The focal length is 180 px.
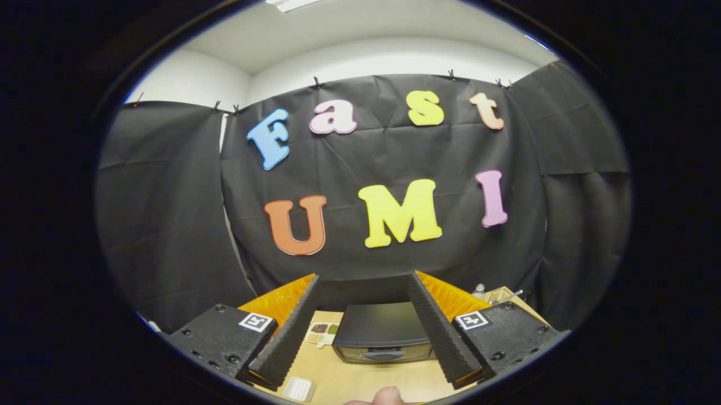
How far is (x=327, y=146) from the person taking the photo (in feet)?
2.60

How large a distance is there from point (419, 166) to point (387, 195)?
0.22m

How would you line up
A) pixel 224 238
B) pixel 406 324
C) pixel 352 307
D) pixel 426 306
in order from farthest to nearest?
pixel 224 238
pixel 352 307
pixel 406 324
pixel 426 306

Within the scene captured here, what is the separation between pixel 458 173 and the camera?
783 mm

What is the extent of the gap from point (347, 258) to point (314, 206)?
306 mm

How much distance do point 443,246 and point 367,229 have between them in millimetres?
368

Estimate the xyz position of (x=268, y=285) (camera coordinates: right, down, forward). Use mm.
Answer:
(-534, 507, 795)

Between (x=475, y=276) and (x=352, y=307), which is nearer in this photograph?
(x=352, y=307)

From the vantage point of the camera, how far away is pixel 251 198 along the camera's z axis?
798mm

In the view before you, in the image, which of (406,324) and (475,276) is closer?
(406,324)

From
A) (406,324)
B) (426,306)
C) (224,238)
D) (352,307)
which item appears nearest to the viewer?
(426,306)

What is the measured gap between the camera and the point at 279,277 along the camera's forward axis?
2.558 ft

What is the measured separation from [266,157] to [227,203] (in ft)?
1.21

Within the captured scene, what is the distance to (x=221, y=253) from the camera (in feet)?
2.27

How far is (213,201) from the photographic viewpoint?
71.5 centimetres

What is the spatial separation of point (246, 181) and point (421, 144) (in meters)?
0.91

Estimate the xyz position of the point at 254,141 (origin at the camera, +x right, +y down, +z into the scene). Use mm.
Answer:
(-613, -402, 801)

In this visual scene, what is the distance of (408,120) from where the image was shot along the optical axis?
798 mm

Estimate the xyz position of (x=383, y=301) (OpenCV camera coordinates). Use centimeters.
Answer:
(8.9, 54.2, 76.9)

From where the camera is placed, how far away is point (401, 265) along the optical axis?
30.40 inches

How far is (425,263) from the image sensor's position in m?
0.77

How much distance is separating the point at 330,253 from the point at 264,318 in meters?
0.74

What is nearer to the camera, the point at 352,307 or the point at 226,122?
the point at 352,307
